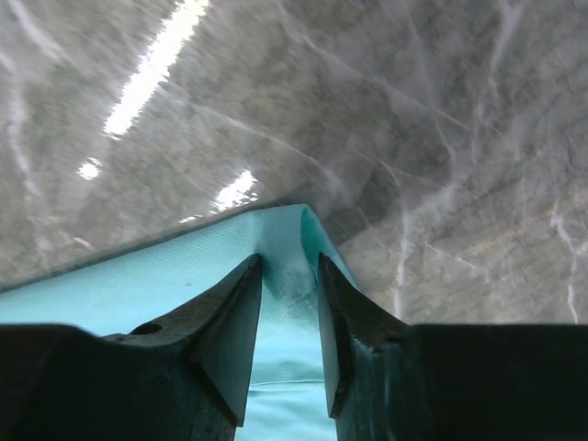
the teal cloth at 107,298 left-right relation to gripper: left
